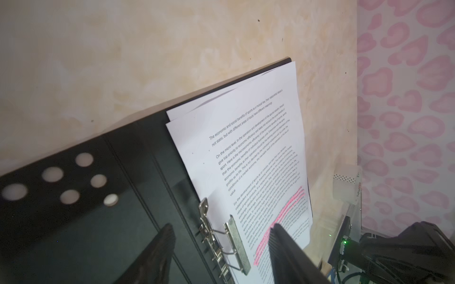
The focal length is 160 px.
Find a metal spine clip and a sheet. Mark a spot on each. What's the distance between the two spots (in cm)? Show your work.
Metal spine clip: at (231, 232), depth: about 16.1 cm
Sheet: at (239, 138), depth: about 17.8 cm
Difference across the image: about 8.9 cm
Depth difference = 17.8 - 16.1 = 1.7 cm
Total distance = sqrt(difference across the image^2 + depth difference^2) = sqrt(8.9^2 + 1.7^2) = 9.1 cm
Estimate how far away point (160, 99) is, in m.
0.123
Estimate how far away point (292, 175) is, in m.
0.264
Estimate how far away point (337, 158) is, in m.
0.434
